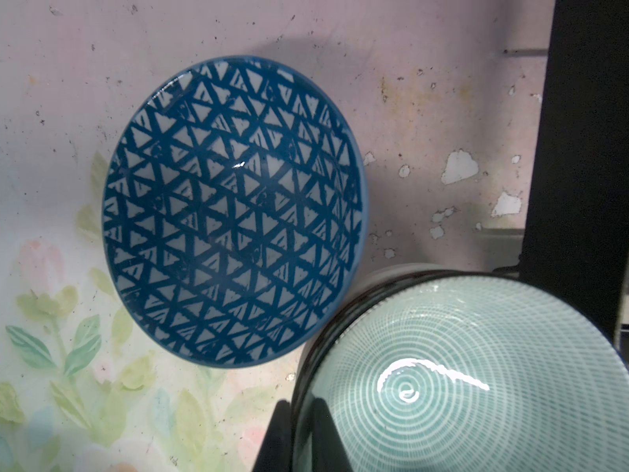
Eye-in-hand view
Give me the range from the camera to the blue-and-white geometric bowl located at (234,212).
6.0 inches

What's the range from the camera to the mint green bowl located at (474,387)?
4.5 inches

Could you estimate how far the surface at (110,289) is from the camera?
7.3 inches

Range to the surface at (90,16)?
6.9 inches

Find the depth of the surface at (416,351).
4.6 inches

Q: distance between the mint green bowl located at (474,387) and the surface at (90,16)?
11.8 inches

